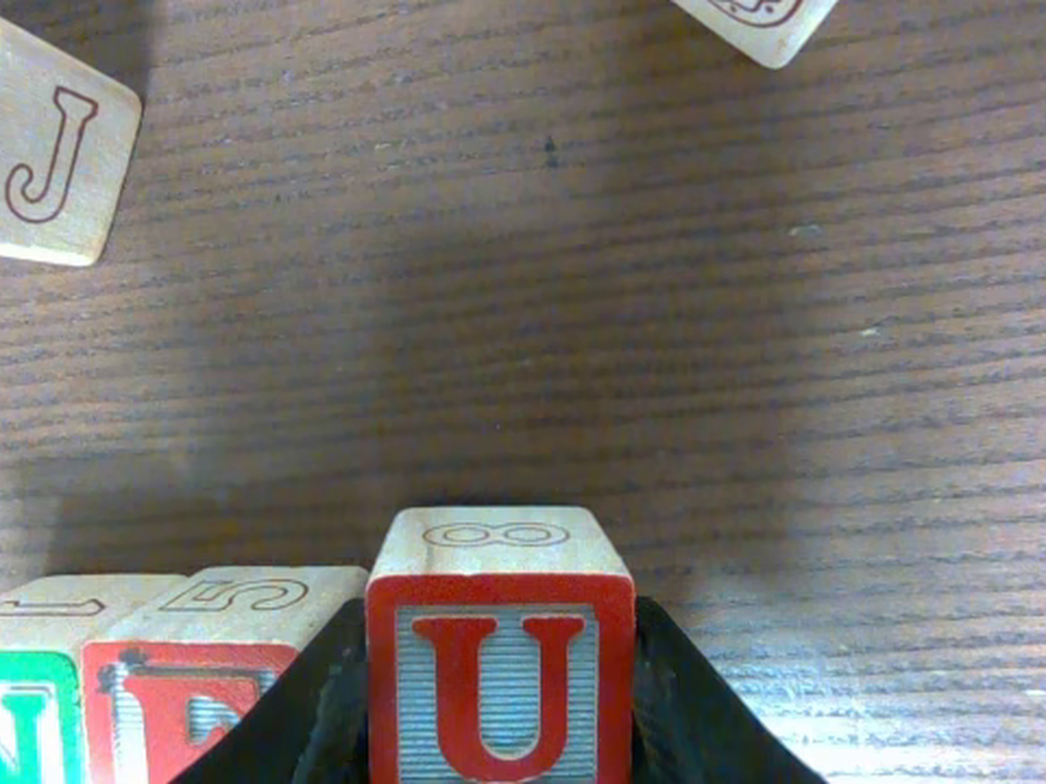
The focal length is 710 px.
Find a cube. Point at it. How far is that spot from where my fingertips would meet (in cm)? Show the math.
Where the fingertips would meet: at (478, 643), depth ~ 9.5 cm
Cube: at (497, 591), depth ~ 7.8 cm
Ahead = object depth - fingertip depth = 7.8 - 9.5 = -1.7 cm
Right of the fingertips ~ 0.2 cm
Down from the fingertips ~ -1.2 cm
Total distance = sqrt(ahead**2 + right**2 + down**2) = sqrt((-1.7)**2 + 0.2**2 + (-1.2)**2) = 2.1 cm
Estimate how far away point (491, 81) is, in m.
0.11
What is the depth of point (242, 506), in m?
0.12
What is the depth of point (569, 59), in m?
0.10
